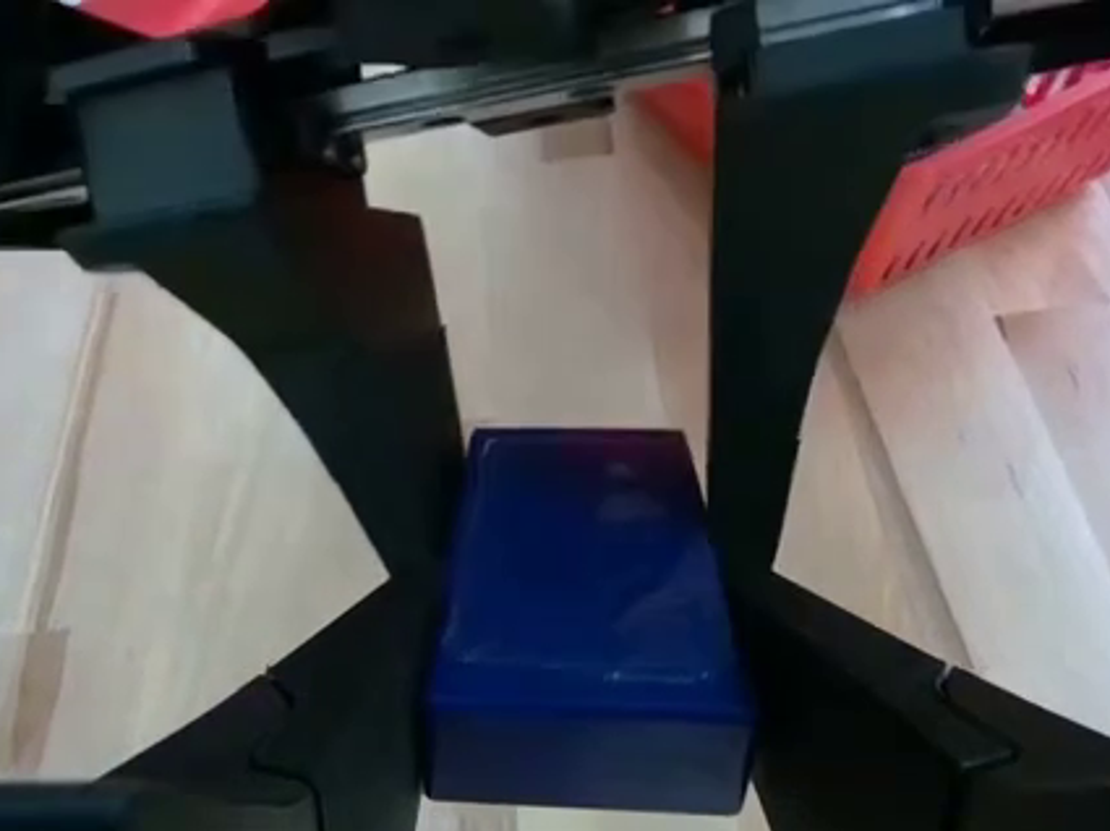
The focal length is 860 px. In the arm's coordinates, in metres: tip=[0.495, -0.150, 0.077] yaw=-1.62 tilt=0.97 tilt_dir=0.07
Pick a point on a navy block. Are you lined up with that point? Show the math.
Navy block: at (594, 607)
Going straight down, the gripper lands at: (596, 608)
Gap right in the image ≈ 0.000 m
Gap up in the image ≈ -0.005 m
Image right, in the arm's axes = (cos(yaw), sin(yaw)) = (cos(-1.62), sin(-1.62)) = (-0.049, -0.999)
Image up, in the arm's axes = (-sin(yaw), cos(yaw)) = (0.999, -0.049)
Move = gap right · image right + gap up · image up = 0.000 · (-0.049, -0.999) + (-0.005) · (0.999, -0.049) = (-0.005, 0.000) m
Goal = tip + move = (0.495, -0.150) + (-0.005, 0.000) = (0.490, -0.150) m
Length of the move = √((-0.005)² + 0.000²) = 0.005 m
Lined up (within 0.02 m)? 0.005 < 0.02, so yes
